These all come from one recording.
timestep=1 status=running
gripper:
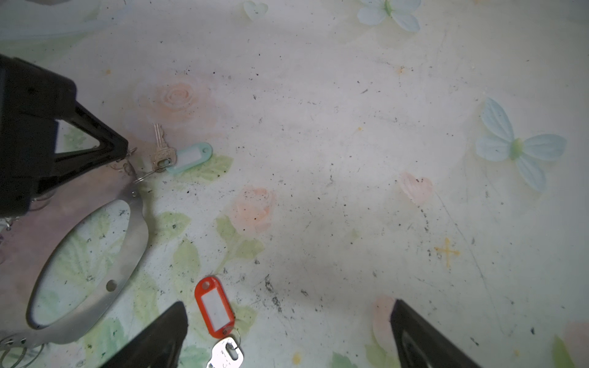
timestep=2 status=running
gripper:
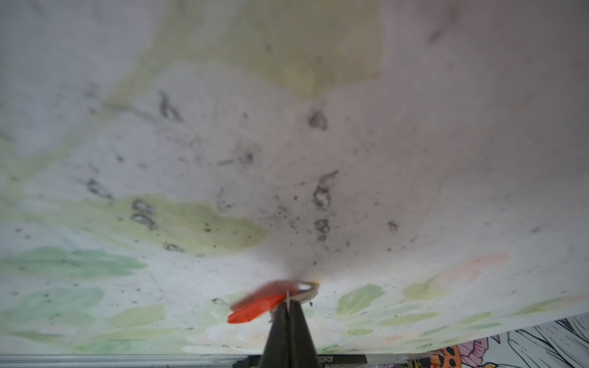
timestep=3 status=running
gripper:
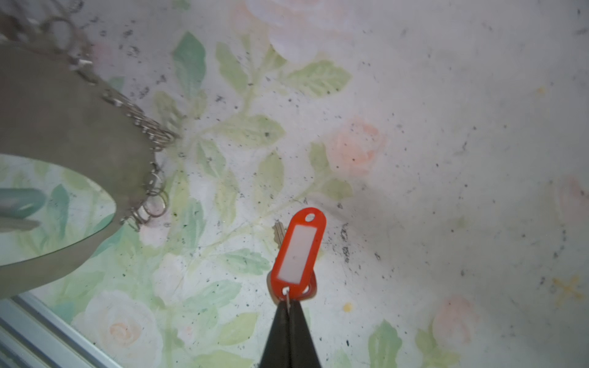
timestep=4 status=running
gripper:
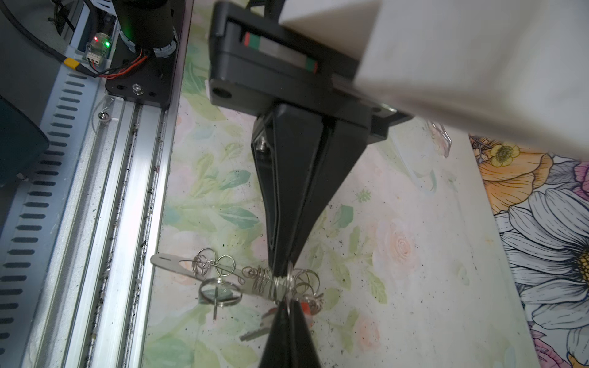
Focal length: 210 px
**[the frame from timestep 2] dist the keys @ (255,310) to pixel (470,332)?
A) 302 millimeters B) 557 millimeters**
A

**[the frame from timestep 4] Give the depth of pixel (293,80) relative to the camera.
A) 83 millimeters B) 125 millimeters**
A

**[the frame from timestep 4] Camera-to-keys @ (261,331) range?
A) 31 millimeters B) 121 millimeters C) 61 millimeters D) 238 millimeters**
D

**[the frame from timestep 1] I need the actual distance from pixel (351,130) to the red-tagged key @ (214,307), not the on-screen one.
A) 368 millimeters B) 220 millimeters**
B

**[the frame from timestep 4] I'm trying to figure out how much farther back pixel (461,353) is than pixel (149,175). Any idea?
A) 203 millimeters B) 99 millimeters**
B

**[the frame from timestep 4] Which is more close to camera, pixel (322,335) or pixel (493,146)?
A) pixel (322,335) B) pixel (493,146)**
A

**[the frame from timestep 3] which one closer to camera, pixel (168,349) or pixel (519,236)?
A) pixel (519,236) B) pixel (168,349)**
A

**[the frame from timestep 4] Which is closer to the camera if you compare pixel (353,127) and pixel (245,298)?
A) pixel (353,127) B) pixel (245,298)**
A

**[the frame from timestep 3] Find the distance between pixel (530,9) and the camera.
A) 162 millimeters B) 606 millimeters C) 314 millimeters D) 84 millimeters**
A

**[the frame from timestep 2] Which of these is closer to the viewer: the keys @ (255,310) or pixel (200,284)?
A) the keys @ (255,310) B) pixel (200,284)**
B

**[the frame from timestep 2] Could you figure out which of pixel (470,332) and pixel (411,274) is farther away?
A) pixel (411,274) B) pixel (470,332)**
B

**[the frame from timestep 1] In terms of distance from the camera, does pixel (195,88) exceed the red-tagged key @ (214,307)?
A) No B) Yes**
B

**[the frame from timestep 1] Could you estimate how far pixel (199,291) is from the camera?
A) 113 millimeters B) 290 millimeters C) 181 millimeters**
C

